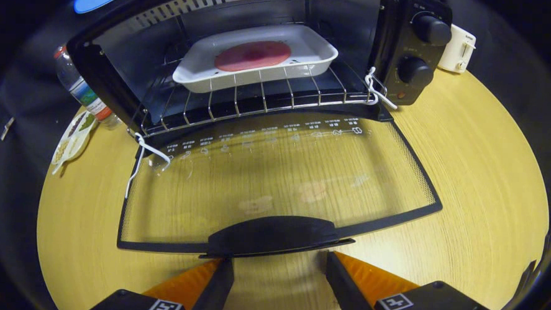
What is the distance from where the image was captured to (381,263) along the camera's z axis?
0.138 meters

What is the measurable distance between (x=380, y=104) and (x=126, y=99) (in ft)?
0.839

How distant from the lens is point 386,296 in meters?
0.065

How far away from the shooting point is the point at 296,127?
21.9 cm

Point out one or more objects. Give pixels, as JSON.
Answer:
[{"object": "wooden table", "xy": [486, 192]}, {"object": "small plate", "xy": [74, 140]}, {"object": "plastic bottle", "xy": [78, 86]}, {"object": "wire rack", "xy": [255, 99]}, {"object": "white rectangular baking dish", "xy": [255, 59]}]

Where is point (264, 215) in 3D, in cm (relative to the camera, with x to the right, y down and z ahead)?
(-1.0, 6.2, 17.3)

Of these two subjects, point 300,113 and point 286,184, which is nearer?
point 286,184

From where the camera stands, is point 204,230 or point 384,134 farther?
point 384,134

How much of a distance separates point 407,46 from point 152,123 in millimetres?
270

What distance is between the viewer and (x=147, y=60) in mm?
182

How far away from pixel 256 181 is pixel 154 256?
0.141 meters

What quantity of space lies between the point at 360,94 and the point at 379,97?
0.067 ft

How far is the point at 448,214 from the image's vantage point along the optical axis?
0.152 m

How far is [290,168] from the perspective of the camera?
0.640ft

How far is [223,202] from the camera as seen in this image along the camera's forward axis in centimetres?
18.3

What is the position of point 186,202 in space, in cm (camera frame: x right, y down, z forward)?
(-9.0, 5.2, 18.6)

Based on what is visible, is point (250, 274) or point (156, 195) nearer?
point (250, 274)

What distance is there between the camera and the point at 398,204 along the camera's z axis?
0.166m
